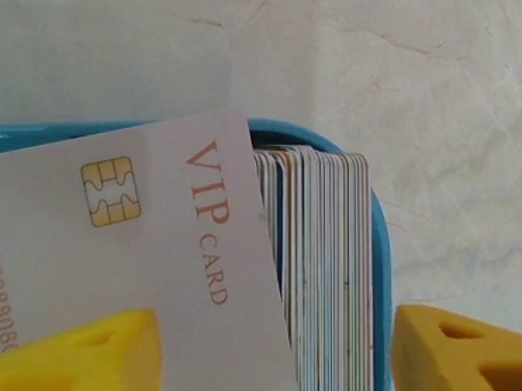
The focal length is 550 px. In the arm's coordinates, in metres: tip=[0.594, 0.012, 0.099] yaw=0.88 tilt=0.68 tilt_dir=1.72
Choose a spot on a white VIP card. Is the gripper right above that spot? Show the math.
White VIP card: pixel (73, 232)
Where the gripper would land: (238, 315)
Gap right in the image ≈ -0.030 m
Gap up in the image ≈ 0.018 m
Image right, in the arm's axes = (cos(yaw), sin(yaw)) = (cos(0.88), sin(0.88)) = (0.637, 0.771)
Image up, in the arm's axes = (-sin(yaw), cos(yaw)) = (-0.771, 0.637)
Move = gap right × image right + gap up × image up = -0.030 × (0.637, 0.771) + 0.018 × (-0.771, 0.637) = (-0.033, -0.012) m
Target = tip + move = (0.594, 0.012) + (-0.033, -0.012) = (0.561, 0.000) m
Distance to move = √((-0.033)² + (-0.012)²) = 0.035 m
Lined up (within 0.02 m)? 0.035 ≥ 0.02, so no
